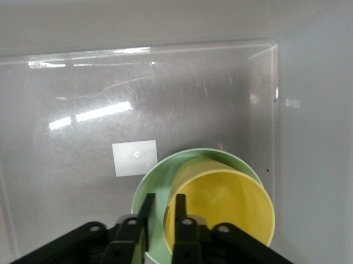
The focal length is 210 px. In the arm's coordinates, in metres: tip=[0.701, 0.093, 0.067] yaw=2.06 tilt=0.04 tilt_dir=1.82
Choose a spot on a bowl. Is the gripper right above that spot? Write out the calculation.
Bowl: at (155, 181)
Going straight down, the gripper lands at: (164, 214)
Offset right in the picture ≈ -0.010 m
Offset up in the picture ≈ 0.012 m
Picture right, in the arm's axes = (cos(yaw), sin(yaw)) = (cos(2.06), sin(2.06)) = (-0.470, 0.883)
Picture up, in the arm's axes = (-sin(yaw), cos(yaw)) = (-0.883, -0.470)
Move = offset right × picture right + offset up × picture up = -0.010 × (-0.470, 0.883) + 0.012 × (-0.883, -0.470) = (-0.006, -0.014) m
New position = tip + move = (0.701, 0.093) + (-0.006, -0.014) = (0.695, 0.079) m
Length of the move = √((-0.006)² + (-0.014)²) = 0.015 m
Lined up (within 0.02 m)? 0.015 < 0.02, so yes
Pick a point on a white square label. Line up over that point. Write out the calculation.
White square label: at (134, 158)
Going straight down, the gripper lands at: (164, 214)
Offset right in the picture ≈ -0.032 m
Offset up in the picture ≈ 0.032 m
Picture right, in the arm's axes = (cos(yaw), sin(yaw)) = (cos(2.06), sin(2.06)) = (-0.470, 0.883)
Picture up, in the arm's axes = (-sin(yaw), cos(yaw)) = (-0.883, -0.470)
Move = offset right × picture right + offset up × picture up = -0.032 × (-0.470, 0.883) + 0.032 × (-0.883, -0.470) = (-0.013, -0.043) m
New position = tip + move = (0.701, 0.093) + (-0.013, -0.043) = (0.688, 0.050) m
Length of the move = √((-0.013)² + (-0.043)²) = 0.045 m
Lined up before moving (within 0.02 m)? 0.045 ≥ 0.02, so no
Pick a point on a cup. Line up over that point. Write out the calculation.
Cup: at (226, 204)
Going straight down, the gripper lands at: (164, 214)
Offset right in the picture ≈ 0.060 m
Offset up in the picture ≈ -0.013 m, after correcting for the viewing angle (in raw pixels, the point is above the landing spot)
Picture right, in the arm's axes = (cos(yaw), sin(yaw)) = (cos(2.06), sin(2.06)) = (-0.470, 0.883)
Picture up, in the arm's axes = (-sin(yaw), cos(yaw)) = (-0.883, -0.470)
Move = offset right × picture right + offset up × picture up = 0.060 × (-0.470, 0.883) + (-0.013) × (-0.883, -0.470) = (-0.017, 0.059) m
New position = tip + move = (0.701, 0.093) + (-0.017, 0.059) = (0.684, 0.152) m
Length of the move = √((-0.017)² + 0.059²) = 0.061 m
Lined up before moving (within 0.02 m)? 0.061 ≥ 0.02, so no
